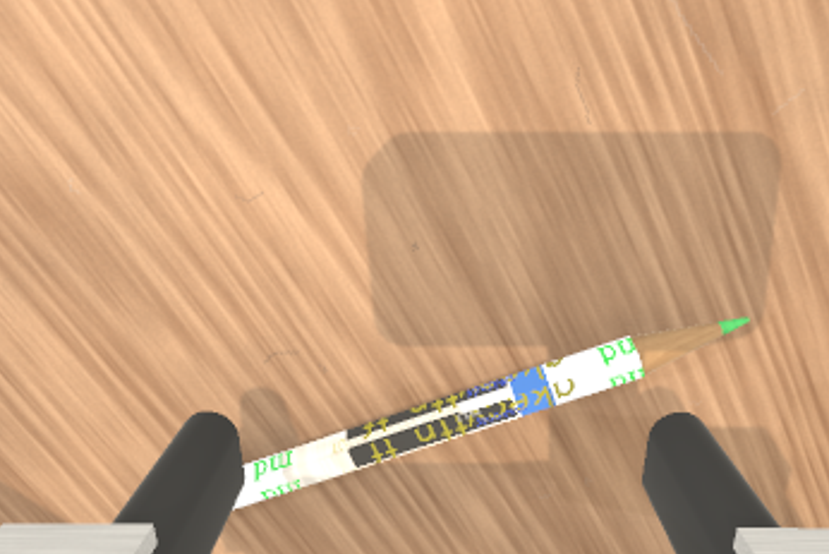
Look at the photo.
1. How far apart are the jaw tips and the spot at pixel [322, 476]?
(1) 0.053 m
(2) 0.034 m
2
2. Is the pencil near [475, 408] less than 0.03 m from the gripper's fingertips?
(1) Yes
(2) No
1
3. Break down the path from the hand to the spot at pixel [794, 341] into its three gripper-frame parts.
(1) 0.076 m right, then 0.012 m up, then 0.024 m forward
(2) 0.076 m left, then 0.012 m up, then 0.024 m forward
1
